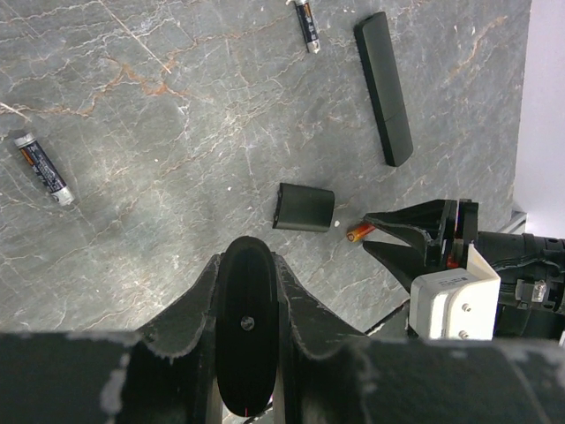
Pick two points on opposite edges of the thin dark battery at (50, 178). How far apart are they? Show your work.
True size ~ 4.2 cm
Edges: (22, 136), (68, 204)
Size in the image = sqrt((68 - 22)**2 + (204 - 136)**2) = 82 px
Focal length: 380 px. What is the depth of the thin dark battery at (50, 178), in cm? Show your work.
Distance from the camera = focal length * true size / size in the image = 380 * 4.2 / 82 = 19.5 cm
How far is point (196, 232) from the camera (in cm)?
28.1
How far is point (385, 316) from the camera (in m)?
0.472
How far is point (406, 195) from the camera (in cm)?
44.9
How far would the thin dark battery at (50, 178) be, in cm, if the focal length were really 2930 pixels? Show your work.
Distance from the camera = focal length * true size / size in the image = 2930 * 4.2 / 82 = 150.1 cm
